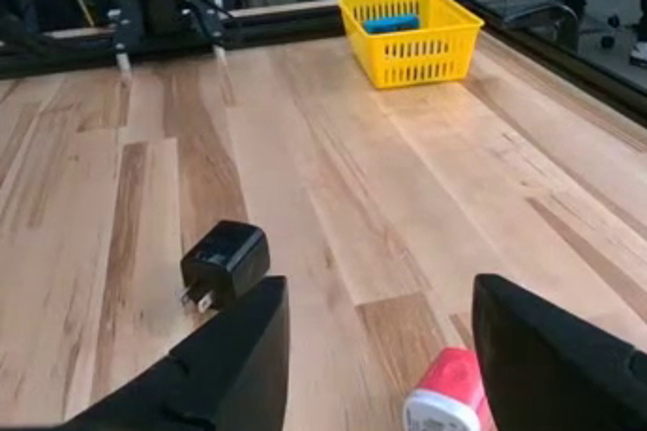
If the black plug at pixel [224, 263] slides right in the image, does the sideways gap between it and the red-and-white plug at pixel [445, 407] get smaller?
(1) yes
(2) no

(1) yes

Which appears later when sweeping across the photo from right to left, the red-and-white plug at pixel [445, 407] or the black plug at pixel [224, 263]?
(1) the red-and-white plug
(2) the black plug

(2) the black plug

